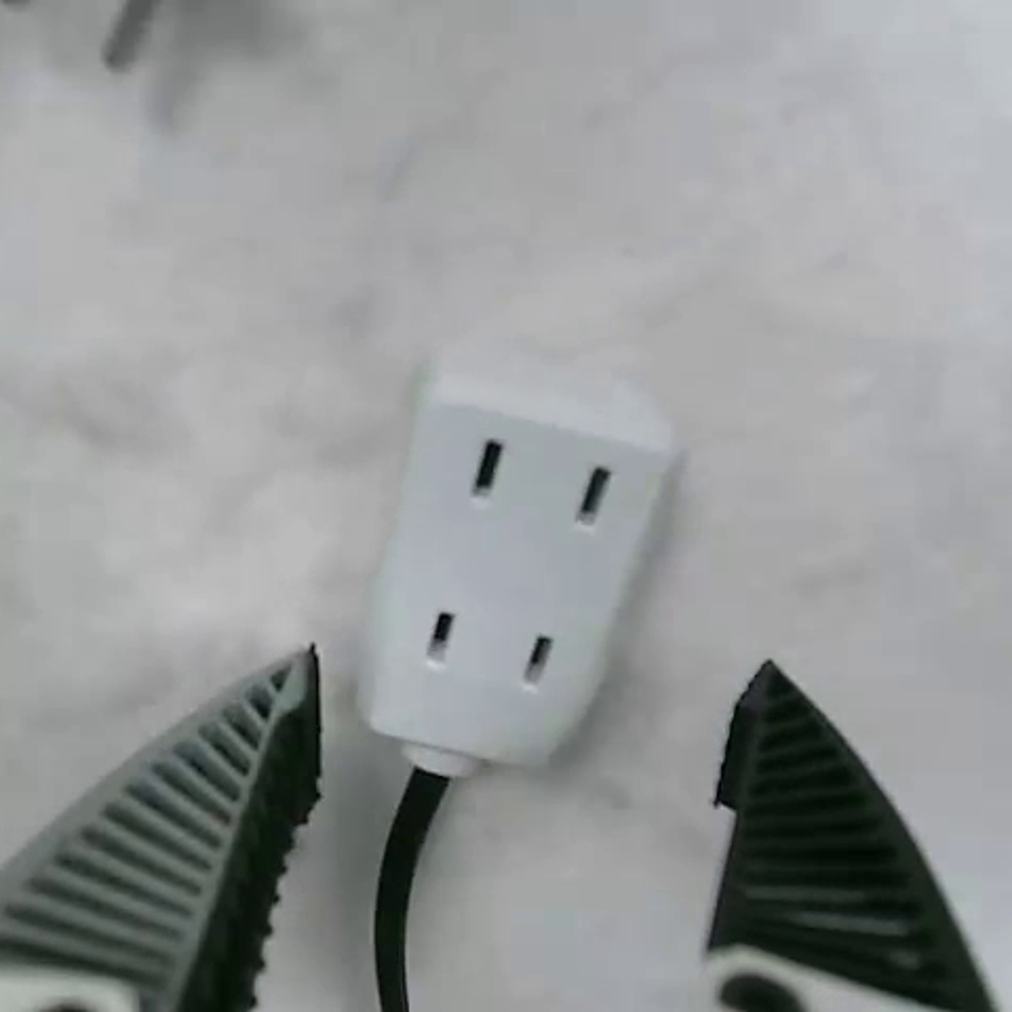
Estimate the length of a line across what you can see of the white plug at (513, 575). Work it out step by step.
Physical size: about 3.1 cm
Endpoints: (389, 546), (623, 602)
Size in pixels = sqrt((623 - 389)^2 + (602 - 546)^2) = 241 px
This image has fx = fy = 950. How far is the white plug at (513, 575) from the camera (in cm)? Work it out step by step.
Distance from the camera = focal length * physical size / size in pixels = 950 * 3.1 / 241 = 12.2 cm
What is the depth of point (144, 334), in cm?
12.6
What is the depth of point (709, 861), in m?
0.149
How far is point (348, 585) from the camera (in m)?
0.137
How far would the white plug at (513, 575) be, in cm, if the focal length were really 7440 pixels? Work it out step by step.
Distance from the camera = focal length * physical size / size in pixels = 7440 * 3.1 / 241 = 95.7 cm
